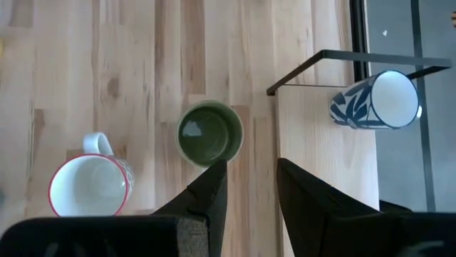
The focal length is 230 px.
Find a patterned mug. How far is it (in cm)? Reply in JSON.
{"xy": [92, 181], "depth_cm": 32.4}
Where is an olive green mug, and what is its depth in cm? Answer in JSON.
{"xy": [209, 132], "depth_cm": 40.3}
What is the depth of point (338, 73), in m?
0.48
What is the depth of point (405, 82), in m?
0.33
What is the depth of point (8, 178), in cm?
33.5
